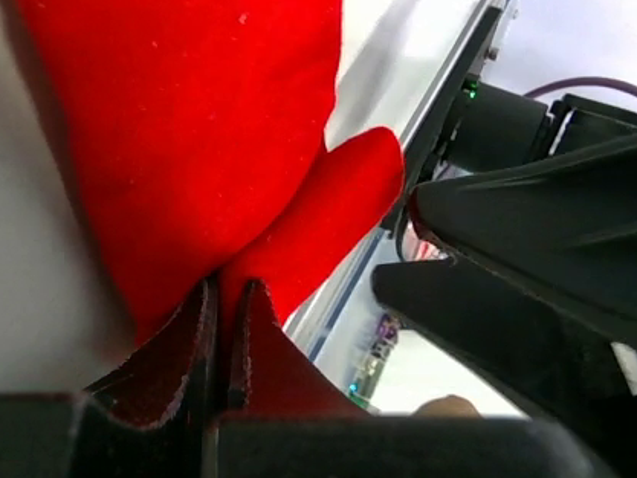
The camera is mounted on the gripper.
Camera-to-spot at [387, 405] range in centimetres? Tell me briefly.
=> Close to 99.9 cm.
How far does the red fabric at [184, 48] lie from the point of view of this shot in centimetres? Tell me briefly.
=> Close to 8.9 cm.
Find the depth of the spot at [400, 173]. I need it in centimetres. Tell me briefly.
=> Roughly 17.6 cm.
What is the depth value of the spot at [100, 373] in centimetres? Tell me briefly.
=> Maybe 12.4 cm.
Which is farther away in this picture, the spot at [72, 67] or the spot at [171, 338]? Answer in a sentence.
=> My answer is the spot at [171, 338].
Tell me the distance from the camera to the spot at [25, 80]. I need it in centimetres. Tell me briefly.
=> Approximately 7.1 cm.
What's the distance from my viewpoint to the spot at [142, 223] in centimetres? Tell me briefly.
=> Maybe 10.2 cm.
